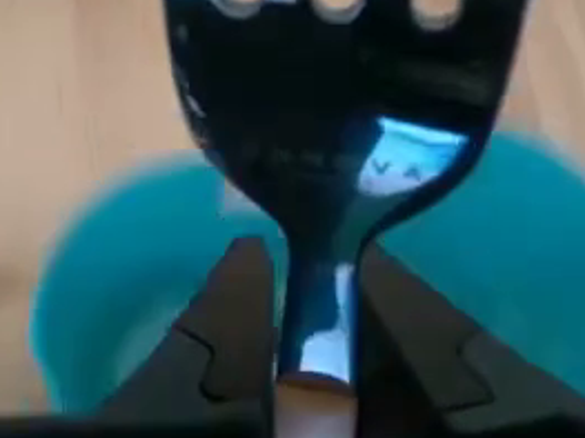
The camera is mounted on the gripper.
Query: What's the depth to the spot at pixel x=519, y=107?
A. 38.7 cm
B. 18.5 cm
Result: A
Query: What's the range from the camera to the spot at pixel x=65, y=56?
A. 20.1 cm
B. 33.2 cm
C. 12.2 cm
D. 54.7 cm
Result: B
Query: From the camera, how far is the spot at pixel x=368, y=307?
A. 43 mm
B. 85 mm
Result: B
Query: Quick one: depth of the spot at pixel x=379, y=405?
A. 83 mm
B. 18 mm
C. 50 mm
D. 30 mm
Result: A
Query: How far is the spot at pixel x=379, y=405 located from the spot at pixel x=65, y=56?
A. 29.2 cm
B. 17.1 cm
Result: A
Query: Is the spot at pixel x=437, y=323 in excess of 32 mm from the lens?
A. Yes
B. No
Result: A
